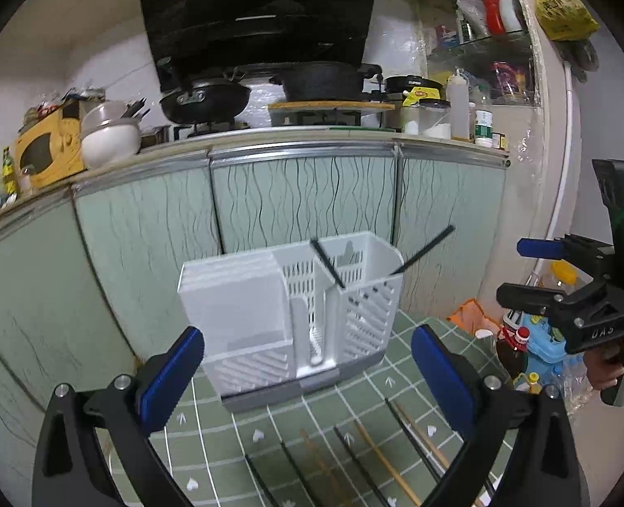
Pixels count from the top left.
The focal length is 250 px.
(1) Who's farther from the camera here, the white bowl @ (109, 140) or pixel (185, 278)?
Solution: white bowl @ (109, 140)
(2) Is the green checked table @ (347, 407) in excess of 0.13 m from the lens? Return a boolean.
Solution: True
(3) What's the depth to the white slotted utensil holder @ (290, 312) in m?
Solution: 0.244
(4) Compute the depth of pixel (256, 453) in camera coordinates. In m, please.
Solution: 0.220
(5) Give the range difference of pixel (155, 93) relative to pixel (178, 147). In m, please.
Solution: 0.327
